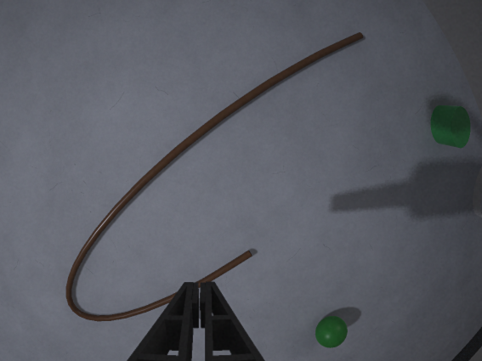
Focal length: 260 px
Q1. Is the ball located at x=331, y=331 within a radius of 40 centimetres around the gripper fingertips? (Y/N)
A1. Y

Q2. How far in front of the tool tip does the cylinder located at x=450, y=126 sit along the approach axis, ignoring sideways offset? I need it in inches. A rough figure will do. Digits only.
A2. 4

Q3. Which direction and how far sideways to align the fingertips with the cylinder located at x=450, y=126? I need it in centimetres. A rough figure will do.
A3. right 26

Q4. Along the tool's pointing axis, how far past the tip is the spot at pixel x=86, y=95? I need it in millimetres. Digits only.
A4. 106

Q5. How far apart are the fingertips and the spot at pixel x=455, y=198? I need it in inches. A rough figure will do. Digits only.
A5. 14

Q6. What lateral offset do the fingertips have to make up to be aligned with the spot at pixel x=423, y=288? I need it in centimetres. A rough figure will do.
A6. right 33

